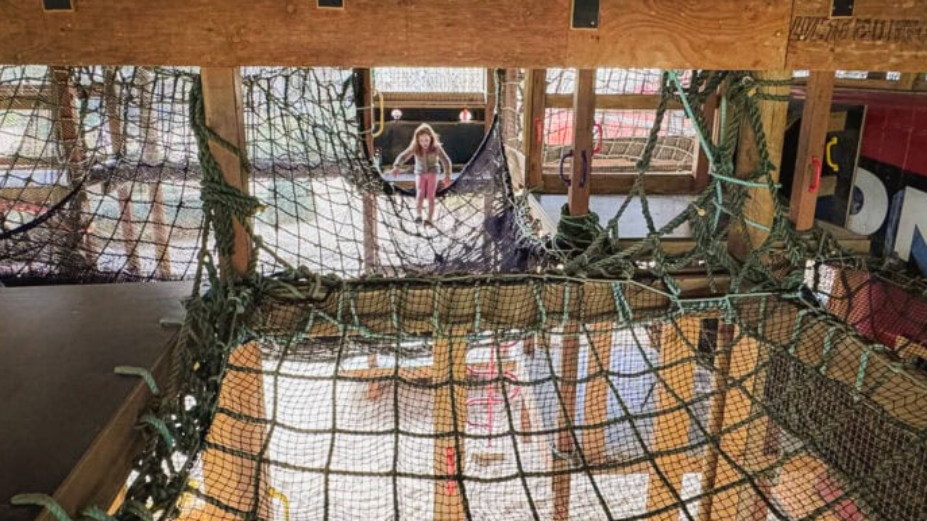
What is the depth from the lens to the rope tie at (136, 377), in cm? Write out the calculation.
Edges: (115, 367), (159, 391)
Actual size parallel to the image plane ≈ 12.1 cm
Apparent size = √((159 − 115)² + (391 − 367)²) = 50 px
Focal length ≈ 710 px
Distance from the camera = focal length × actual size ÷ apparent size = 710 × 12.1 ÷ 50 = 171.8 cm
